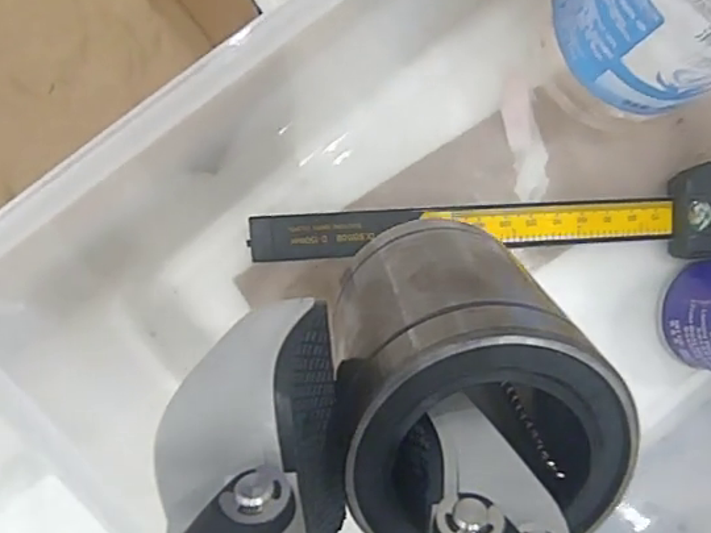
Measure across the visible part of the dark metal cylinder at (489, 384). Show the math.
Real span ≈ 5.3 cm
Opposite edges: (337, 402), (614, 370)
Span in the image = √((614 - 337)² + (402 - 370)²) = 279 px
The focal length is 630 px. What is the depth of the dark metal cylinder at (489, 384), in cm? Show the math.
Depth = focal length · real span / span in the image = 630 · 5.3 / 279 = 12.0 cm
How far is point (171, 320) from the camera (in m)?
0.229
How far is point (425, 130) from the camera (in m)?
0.233
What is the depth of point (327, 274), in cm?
23.3
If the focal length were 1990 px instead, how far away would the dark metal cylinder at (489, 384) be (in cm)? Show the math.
Depth = focal length · real span / span in the image = 1990 · 5.3 / 279 = 37.8 cm
